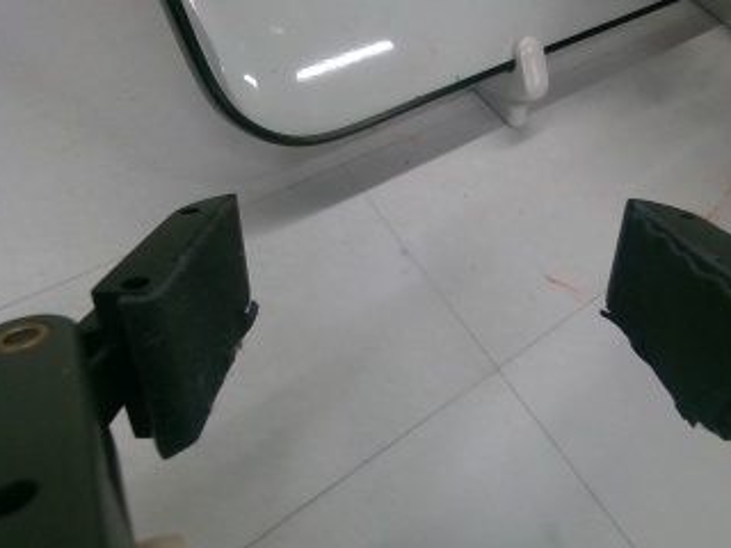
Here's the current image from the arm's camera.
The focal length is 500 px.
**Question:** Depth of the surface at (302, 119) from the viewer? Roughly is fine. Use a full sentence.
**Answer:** Relative to the camera, the surface at (302, 119) sits at a depth of 15 cm.

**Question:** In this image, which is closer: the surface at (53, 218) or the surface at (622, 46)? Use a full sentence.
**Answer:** Depth-wise, of the surface at (53, 218) and the surface at (622, 46), the nearer is the surface at (53, 218).

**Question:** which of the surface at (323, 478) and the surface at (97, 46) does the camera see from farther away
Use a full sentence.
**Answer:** Of the surface at (323, 478) and the surface at (97, 46), the one sitting further away is the surface at (97, 46).

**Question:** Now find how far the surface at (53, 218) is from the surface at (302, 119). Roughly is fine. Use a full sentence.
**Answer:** A string stretched from the surface at (302, 119) to the surface at (53, 218) would measure 9 cm.

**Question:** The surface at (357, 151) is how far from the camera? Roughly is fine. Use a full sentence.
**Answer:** The distance from the camera to the surface at (357, 151) is 19 cm.

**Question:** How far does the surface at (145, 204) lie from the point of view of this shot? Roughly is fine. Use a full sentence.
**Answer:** From where the picture was taken, the surface at (145, 204) is about 17 cm away.

